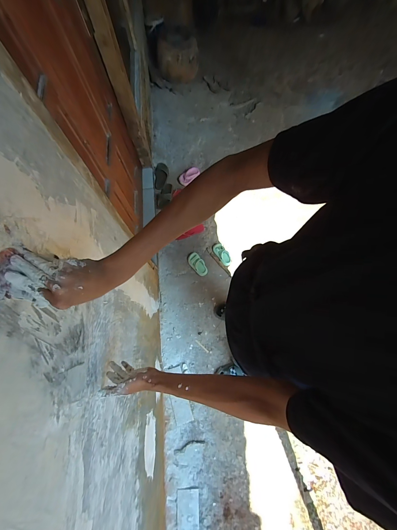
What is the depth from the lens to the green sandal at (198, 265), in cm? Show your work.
Opposite edges: (189, 254), (206, 275)
Physical size across the line of sight ≈ 18.0 cm
Size in pixels = √((206 - 189)² + (275 - 254)²) = 27 px
Focal length ≈ 230 px
Depth = focal length · physical size / size in pixels = 230 · 18.0 / 27 = 153.3 cm
